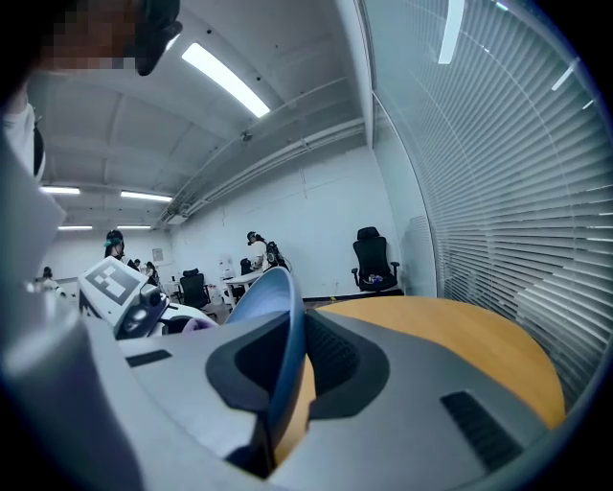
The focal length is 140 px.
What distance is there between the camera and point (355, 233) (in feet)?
7.97

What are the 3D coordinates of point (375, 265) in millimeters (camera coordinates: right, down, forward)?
(1139, 361, 2150)

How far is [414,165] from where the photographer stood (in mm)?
862

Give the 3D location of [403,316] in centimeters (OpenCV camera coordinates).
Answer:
(42.5, 31.8, 50.8)

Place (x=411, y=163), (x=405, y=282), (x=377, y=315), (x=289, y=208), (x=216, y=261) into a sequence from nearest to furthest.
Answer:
(x=377, y=315) → (x=411, y=163) → (x=405, y=282) → (x=289, y=208) → (x=216, y=261)

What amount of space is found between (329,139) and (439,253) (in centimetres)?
229.5

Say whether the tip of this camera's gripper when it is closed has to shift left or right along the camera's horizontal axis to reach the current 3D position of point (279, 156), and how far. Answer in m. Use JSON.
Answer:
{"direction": "left", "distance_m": 0.453}

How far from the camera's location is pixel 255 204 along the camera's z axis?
3.32m

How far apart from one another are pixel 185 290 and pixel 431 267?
3997mm

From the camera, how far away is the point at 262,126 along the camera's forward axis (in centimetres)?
229.0

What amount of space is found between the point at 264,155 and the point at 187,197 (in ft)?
9.71

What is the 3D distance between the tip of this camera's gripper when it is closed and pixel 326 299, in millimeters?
2825

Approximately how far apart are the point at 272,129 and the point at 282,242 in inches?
87.16

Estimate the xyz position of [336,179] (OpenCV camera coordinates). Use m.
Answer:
(0.607, -1.165, 2.547)

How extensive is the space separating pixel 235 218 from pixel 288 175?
1.81 meters

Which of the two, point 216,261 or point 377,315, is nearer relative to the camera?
point 377,315

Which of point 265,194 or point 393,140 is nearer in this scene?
point 393,140

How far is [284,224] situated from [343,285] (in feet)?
5.49

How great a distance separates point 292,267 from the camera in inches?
116.94

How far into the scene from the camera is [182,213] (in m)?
3.92

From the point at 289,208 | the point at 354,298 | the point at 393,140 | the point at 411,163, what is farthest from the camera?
the point at 289,208

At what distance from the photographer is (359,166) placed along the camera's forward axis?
2.35 m

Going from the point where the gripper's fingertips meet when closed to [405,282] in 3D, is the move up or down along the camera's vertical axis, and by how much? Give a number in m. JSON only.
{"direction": "down", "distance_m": 0.532}

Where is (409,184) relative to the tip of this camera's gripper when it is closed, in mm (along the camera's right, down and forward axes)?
(928, -558, 951)

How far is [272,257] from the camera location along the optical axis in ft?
8.05

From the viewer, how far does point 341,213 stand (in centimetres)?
252.5

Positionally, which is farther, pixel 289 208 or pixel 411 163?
pixel 289 208
